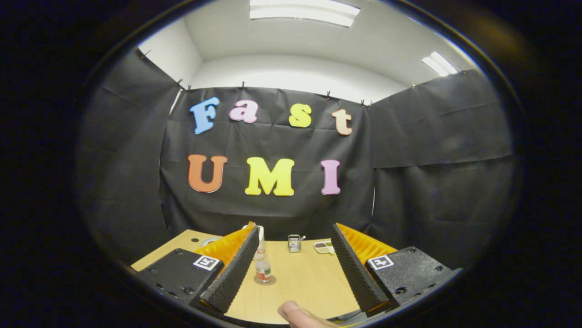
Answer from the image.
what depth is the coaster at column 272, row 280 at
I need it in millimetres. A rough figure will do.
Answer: ~459 mm
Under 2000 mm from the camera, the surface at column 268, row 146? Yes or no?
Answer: yes
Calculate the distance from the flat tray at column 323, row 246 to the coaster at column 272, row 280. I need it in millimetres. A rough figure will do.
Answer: ~438 mm
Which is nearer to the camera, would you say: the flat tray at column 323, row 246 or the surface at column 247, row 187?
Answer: the flat tray at column 323, row 246
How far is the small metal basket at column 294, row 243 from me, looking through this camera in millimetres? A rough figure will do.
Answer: ~768 mm
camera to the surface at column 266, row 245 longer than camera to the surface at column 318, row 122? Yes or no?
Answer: no
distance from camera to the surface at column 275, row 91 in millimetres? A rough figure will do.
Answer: ~1182 mm
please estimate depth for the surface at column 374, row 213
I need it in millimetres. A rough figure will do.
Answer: ~1141 mm
